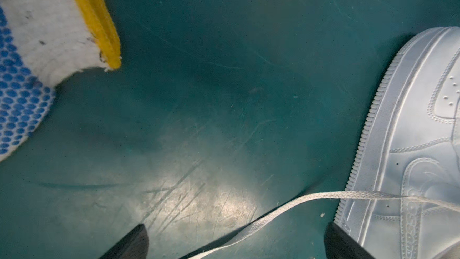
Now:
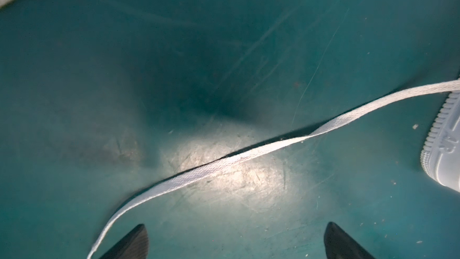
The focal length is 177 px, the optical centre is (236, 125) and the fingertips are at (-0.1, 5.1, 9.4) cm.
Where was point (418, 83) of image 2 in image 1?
[316, 188]
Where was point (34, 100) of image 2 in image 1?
out of view
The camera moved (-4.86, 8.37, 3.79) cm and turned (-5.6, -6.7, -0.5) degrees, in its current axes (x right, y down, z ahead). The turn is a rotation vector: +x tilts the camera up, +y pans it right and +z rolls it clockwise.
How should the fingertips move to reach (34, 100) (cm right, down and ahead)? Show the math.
In image 1: out of view, so can't triangulate
Estimated depth ~ 10.1 cm
Right of the camera = (x - centre x) * depth / focal length = (34 - 236) * 10.1 / 177 = -11.5 cm
Down from the camera = (y - centre y) * depth / focal length = (100 - 125) * 10.1 / 177 = -1.4 cm
Offset = (right, down, depth) - fingertips = (-11.5, -1.4, 10.1) - (-0.1, 5.1, 9.4) = (-11.4, -6.5, 0.7) cm
Would closing now pinch that exact spot? no
